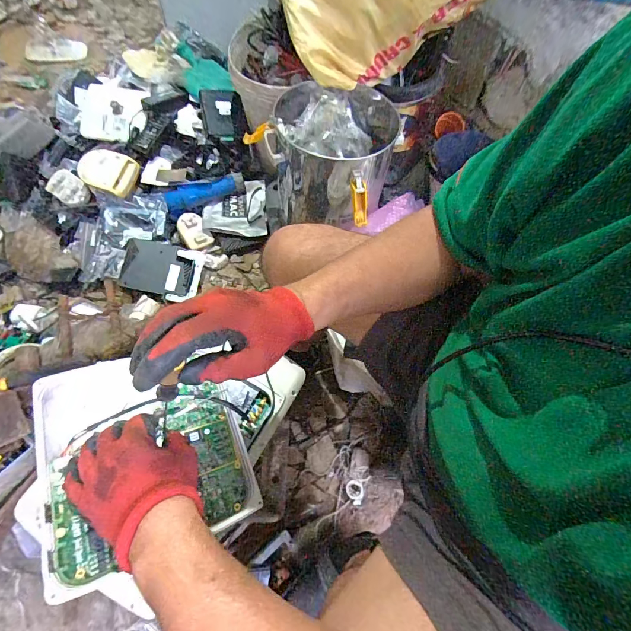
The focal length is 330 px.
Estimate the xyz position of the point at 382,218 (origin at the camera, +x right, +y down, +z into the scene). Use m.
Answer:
(0.168, -0.244, 0.837)

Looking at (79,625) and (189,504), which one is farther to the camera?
(79,625)

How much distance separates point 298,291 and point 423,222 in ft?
0.56

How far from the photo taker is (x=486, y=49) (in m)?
0.95

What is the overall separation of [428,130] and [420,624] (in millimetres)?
1121

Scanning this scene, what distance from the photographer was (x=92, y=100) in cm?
103.4

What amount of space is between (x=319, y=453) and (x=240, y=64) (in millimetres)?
1069

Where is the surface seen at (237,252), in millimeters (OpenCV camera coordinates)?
(-245, -197, 1048)

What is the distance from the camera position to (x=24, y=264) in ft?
3.34

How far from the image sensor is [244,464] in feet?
1.38

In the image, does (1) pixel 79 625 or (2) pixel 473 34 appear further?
(2) pixel 473 34

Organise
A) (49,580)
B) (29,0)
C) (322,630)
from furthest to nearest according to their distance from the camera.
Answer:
(29,0)
(49,580)
(322,630)

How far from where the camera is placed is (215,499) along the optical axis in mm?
385

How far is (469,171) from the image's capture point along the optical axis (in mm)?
350

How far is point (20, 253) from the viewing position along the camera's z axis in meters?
1.03

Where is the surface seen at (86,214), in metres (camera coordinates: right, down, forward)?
(-0.669, -0.295, 0.980)

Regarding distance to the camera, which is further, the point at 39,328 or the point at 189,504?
the point at 39,328

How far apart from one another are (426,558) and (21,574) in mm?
458

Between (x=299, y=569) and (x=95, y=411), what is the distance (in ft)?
1.57

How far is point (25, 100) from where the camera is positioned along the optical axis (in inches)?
50.96

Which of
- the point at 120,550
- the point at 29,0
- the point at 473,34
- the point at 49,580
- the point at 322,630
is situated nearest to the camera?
the point at 322,630

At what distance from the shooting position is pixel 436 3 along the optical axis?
670 millimetres

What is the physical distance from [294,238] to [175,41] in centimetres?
105.5
